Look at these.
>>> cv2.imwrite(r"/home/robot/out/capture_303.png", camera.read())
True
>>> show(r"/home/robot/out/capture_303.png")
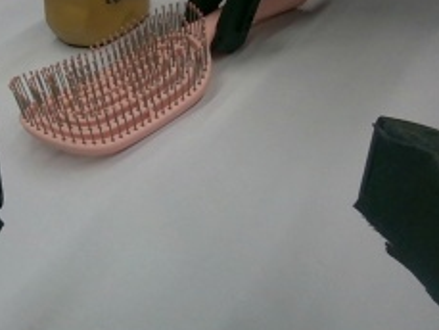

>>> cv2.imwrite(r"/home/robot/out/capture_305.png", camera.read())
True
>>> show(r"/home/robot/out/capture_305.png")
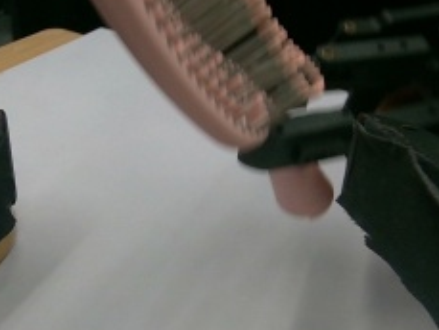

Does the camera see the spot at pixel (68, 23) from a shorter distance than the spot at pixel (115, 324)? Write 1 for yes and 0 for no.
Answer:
0
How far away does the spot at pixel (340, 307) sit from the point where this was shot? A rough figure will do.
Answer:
Its depth is about 275 mm.
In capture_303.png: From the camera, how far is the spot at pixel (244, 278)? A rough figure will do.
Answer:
It's roughly 160 mm from the lens.
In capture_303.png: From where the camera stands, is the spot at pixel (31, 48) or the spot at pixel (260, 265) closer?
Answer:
The spot at pixel (260, 265), I think.
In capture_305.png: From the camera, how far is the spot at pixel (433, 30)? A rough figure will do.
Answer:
203 mm, roughly.
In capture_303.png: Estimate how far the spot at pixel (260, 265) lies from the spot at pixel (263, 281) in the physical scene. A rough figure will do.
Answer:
roughly 6 mm
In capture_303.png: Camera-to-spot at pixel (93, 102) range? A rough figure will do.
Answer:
Approximately 224 mm.
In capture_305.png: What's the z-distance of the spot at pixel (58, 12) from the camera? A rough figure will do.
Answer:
I'd say 1345 mm.
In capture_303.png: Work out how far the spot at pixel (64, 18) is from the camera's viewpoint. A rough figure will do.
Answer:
I'd say 287 mm.
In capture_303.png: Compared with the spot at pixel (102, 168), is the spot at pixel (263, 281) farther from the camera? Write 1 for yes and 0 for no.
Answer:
0
